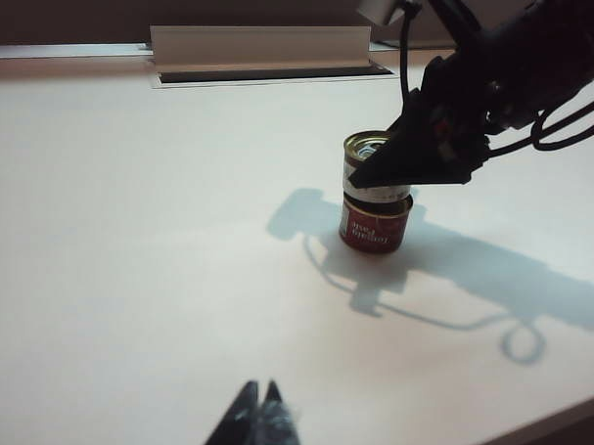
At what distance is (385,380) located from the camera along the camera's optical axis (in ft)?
0.86

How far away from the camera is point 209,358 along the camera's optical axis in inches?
10.61

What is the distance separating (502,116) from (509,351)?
14.9 centimetres

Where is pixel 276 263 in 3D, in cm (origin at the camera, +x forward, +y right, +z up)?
(34.3, -1.6, -3.2)

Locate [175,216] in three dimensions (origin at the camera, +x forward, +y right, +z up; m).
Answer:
(0.387, -0.105, 0.005)

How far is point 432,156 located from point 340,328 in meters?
0.13

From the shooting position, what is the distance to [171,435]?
0.23 m

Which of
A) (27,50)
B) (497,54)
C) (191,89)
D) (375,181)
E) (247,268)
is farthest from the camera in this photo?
(27,50)

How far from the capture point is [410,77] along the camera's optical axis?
0.77 m

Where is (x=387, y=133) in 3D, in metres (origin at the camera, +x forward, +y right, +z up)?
(0.344, 0.070, 0.069)

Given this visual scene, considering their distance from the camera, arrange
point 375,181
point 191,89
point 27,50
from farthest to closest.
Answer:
1. point 27,50
2. point 191,89
3. point 375,181

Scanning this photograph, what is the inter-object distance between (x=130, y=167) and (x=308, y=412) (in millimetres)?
314

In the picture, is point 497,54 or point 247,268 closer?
point 497,54

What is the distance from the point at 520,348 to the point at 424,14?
2.609ft

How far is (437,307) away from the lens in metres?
0.31

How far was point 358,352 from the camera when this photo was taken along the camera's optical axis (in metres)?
0.28

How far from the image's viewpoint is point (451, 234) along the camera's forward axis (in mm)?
388

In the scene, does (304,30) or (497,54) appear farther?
(304,30)

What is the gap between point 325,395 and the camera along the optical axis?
0.25 meters

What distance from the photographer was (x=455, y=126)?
246 mm

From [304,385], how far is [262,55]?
661 mm

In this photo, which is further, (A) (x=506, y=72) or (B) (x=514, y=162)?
(B) (x=514, y=162)

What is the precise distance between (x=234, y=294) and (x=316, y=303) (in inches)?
2.29
